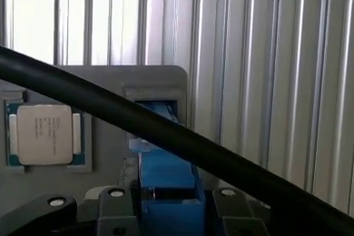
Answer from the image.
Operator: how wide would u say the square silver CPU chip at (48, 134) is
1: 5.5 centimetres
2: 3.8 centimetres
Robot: 2
